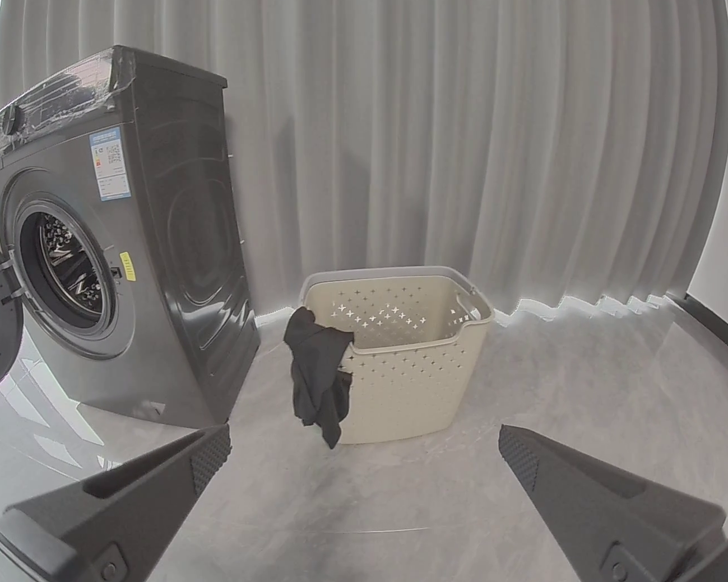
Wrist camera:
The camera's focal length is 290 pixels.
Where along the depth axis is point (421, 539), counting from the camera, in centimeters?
I'd estimate 46.7 centimeters.
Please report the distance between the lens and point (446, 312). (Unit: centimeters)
Roughly 75.4 centimeters.
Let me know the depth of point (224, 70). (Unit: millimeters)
675 millimeters from the camera.
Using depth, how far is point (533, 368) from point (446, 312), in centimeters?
Approximately 42.9 centimeters.
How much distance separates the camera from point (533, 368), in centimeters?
I'd estimate 88.6 centimeters.
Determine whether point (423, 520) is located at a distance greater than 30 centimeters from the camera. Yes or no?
Yes
